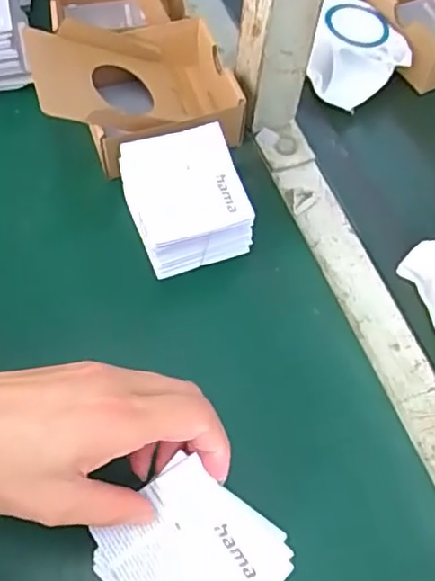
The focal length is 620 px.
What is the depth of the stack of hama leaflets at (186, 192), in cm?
44.0
